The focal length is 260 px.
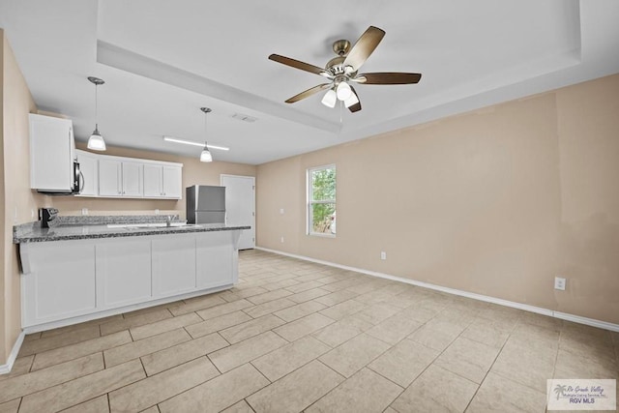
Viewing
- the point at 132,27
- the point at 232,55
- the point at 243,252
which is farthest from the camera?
the point at 243,252

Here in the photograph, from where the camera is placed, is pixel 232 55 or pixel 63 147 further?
pixel 63 147

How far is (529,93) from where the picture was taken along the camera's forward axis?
290 cm

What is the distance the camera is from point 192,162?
625 centimetres

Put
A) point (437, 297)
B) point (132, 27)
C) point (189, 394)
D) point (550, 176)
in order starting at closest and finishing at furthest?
point (189, 394), point (132, 27), point (550, 176), point (437, 297)

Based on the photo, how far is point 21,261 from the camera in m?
2.25

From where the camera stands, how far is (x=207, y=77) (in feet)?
9.13

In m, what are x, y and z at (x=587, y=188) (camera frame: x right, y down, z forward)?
(2.76, -0.18, 2.61)

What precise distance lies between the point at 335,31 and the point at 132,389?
2893 millimetres

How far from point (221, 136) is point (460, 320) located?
4326 millimetres

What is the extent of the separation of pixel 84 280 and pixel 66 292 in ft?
0.51

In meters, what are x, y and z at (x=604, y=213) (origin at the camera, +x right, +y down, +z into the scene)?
(2.84, 0.07, 2.54)

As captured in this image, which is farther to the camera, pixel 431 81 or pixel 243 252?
pixel 243 252

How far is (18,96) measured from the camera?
2.32 meters

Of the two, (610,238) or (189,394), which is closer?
(189,394)

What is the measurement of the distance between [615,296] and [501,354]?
143 centimetres

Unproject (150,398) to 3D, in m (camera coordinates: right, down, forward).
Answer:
(-0.97, 1.17, 1.60)

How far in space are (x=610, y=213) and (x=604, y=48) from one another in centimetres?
148

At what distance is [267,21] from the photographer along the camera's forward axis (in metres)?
1.96

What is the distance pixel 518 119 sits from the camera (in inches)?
119

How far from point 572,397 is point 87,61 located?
4335mm

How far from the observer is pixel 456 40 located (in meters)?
2.19

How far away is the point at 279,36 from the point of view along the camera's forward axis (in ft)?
6.97
